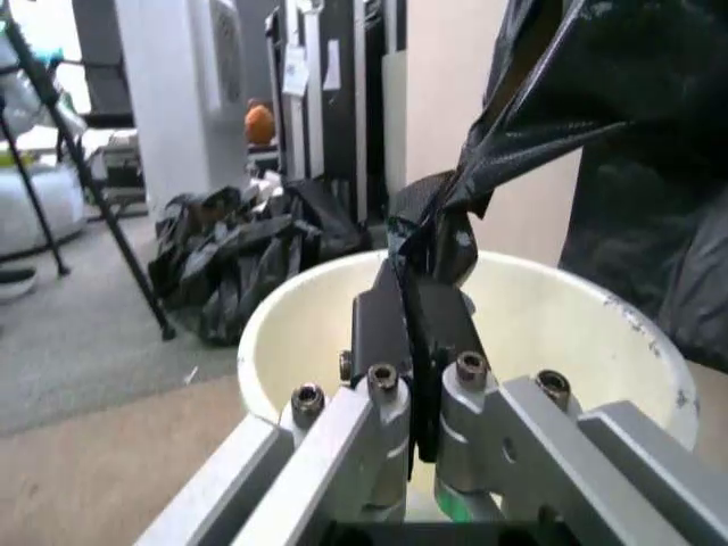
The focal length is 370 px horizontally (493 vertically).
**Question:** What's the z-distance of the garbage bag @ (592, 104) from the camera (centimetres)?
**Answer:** 12.0 centimetres

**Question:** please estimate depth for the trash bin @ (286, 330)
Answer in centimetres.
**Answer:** 27.2 centimetres

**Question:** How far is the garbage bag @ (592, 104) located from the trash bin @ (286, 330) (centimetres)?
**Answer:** 21.3 centimetres

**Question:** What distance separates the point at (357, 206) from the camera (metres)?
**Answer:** 1.274 metres

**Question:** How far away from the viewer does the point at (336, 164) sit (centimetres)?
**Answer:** 124.0 centimetres

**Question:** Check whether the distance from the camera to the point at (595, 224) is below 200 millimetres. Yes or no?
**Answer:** No

